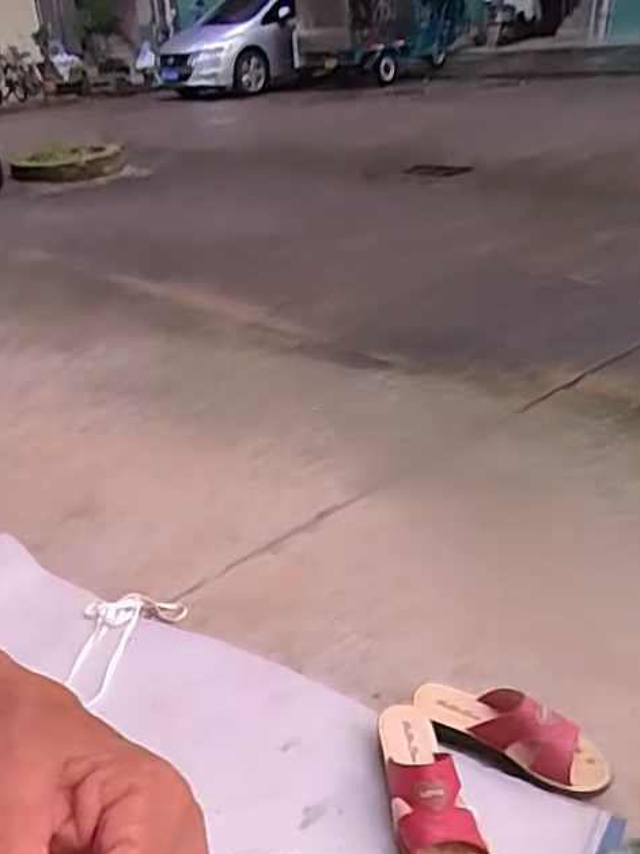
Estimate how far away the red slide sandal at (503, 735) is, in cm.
90.3
